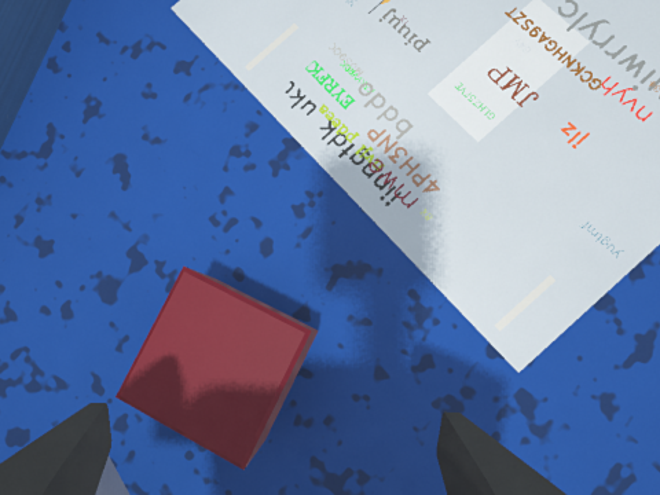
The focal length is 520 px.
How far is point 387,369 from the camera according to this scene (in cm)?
20.0

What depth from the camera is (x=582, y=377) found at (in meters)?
0.198

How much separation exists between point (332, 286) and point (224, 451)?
0.077 m

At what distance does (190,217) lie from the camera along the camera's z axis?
0.692ft

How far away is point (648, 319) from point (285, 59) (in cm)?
17.4

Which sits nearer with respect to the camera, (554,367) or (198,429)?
(198,429)

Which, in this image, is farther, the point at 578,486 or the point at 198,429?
the point at 578,486

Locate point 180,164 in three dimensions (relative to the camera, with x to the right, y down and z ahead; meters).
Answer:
(-0.063, -0.035, 0.215)

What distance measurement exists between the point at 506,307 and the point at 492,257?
0.064 feet

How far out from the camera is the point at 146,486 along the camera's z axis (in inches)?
7.67

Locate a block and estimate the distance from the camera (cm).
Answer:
(217, 366), 15.6 cm

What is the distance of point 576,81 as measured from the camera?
21.5cm

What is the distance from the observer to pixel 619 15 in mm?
219

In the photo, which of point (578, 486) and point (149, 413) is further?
point (578, 486)

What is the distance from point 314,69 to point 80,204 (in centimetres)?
11.5

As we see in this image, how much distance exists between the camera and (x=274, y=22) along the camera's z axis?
223 mm

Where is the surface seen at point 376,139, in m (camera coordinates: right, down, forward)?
(0.018, -0.044, 0.214)

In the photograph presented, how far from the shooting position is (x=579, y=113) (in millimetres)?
213
